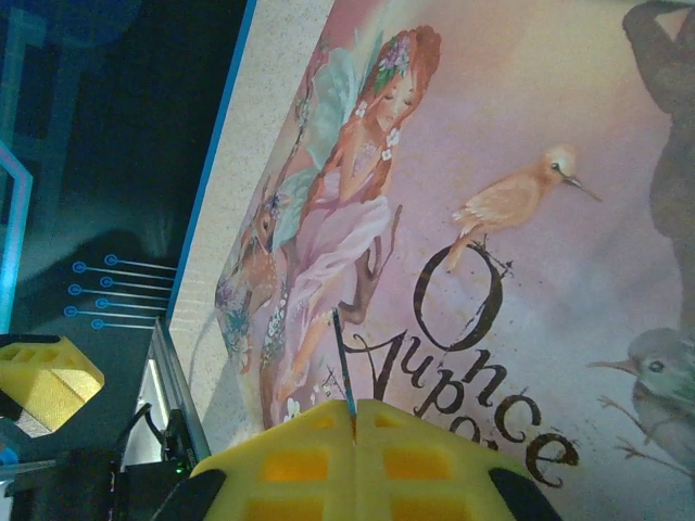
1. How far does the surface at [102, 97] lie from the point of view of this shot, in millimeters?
562 mm from the camera.
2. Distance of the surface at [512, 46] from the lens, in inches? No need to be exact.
Looks like 4 in.
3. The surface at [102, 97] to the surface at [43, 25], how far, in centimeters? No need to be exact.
roughly 9 cm
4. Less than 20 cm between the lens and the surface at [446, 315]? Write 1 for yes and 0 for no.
1
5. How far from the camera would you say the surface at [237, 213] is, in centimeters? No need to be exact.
About 47 cm.
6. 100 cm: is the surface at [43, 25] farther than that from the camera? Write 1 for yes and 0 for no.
0
